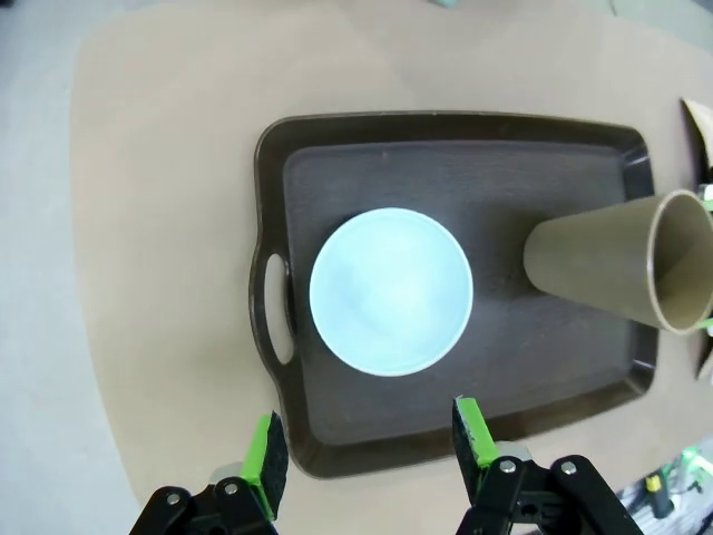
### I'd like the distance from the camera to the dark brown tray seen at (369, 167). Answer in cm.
32.0 centimeters.

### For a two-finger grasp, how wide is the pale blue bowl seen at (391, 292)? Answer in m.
0.114 meters.

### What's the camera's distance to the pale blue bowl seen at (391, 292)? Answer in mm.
308 millimeters.

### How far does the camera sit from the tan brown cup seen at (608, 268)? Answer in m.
0.215 meters.

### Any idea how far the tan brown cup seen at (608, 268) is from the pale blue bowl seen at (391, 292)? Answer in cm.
15.9 centimeters.

